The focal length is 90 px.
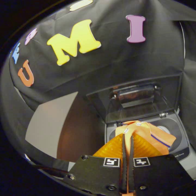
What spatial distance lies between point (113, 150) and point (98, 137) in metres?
0.368

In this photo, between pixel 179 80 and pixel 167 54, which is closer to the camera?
pixel 179 80

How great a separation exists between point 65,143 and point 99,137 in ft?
0.827

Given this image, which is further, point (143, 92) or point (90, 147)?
point (90, 147)

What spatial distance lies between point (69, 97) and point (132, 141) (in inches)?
13.15

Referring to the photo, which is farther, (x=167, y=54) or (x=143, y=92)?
(x=167, y=54)

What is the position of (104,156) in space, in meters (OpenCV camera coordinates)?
(0.000, 0.073, 0.076)

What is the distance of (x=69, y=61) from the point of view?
574 mm

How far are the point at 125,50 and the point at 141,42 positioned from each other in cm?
14.2

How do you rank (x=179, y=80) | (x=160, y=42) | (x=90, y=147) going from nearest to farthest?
1. (x=179, y=80)
2. (x=90, y=147)
3. (x=160, y=42)

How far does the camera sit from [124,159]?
6.7 cm

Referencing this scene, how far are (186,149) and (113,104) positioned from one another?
39.0 centimetres

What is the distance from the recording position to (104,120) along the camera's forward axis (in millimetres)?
414

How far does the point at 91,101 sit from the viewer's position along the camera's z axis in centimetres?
34.4

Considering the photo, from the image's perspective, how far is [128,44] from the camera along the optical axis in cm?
46.9

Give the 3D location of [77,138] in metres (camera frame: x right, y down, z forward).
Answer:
(-0.088, 0.162, 0.283)

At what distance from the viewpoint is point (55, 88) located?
74.5 centimetres

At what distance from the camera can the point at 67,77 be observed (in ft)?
2.201

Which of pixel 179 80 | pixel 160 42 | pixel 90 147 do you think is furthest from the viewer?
pixel 160 42

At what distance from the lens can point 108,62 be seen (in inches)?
22.87

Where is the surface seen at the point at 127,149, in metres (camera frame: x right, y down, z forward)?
(0.031, 0.076, 0.090)

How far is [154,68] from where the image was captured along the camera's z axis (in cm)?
55.7

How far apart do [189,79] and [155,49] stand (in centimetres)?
36.9
